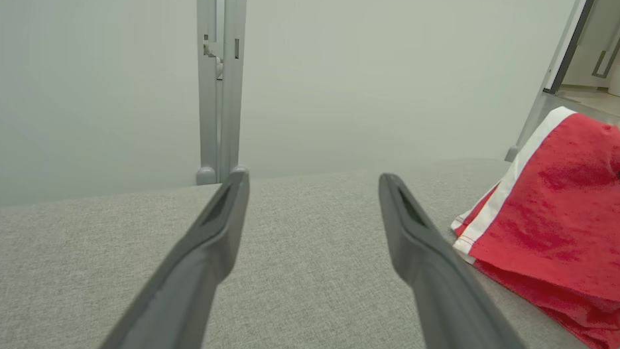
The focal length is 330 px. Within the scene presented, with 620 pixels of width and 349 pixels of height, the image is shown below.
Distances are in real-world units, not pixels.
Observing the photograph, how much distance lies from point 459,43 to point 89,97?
81.8cm

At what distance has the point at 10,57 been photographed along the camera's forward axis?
18.23 inches

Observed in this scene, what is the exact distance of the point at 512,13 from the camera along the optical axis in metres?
0.823

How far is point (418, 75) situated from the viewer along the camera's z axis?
2.590 feet

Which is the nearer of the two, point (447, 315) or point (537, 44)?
point (447, 315)

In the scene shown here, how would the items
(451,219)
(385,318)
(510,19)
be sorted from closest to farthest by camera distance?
(385,318) → (451,219) → (510,19)

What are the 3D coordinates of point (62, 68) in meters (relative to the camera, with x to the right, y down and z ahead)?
(-0.400, -0.171, 0.497)

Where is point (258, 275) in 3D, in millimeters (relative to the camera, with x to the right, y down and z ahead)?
(-41, 80, 258)

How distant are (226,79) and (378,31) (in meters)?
0.341

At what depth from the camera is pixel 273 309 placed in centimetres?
23.2

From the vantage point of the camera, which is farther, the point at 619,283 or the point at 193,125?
the point at 193,125

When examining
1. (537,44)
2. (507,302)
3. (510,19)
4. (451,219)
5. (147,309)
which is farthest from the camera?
(537,44)

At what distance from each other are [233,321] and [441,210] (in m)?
0.275

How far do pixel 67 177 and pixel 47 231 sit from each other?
0.374 m

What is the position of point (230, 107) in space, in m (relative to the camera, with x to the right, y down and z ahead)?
(-0.158, -0.135, 0.638)

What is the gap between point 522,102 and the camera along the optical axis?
100.4 centimetres

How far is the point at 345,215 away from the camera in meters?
0.352

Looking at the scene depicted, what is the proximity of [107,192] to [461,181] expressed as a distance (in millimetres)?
633

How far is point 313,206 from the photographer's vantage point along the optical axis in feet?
1.194

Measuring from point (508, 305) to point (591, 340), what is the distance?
0.062 metres

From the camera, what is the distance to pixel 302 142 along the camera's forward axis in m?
0.742

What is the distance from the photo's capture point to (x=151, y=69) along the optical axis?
0.554m
